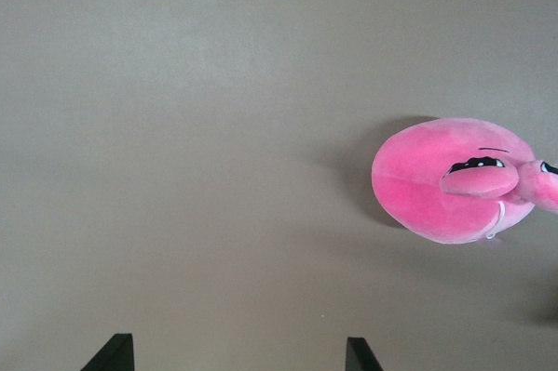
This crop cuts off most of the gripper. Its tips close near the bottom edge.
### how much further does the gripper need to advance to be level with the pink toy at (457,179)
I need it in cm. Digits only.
18.1

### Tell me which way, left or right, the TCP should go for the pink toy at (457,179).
right

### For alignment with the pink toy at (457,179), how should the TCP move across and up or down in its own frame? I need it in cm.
right: 19.3, up: 8.8

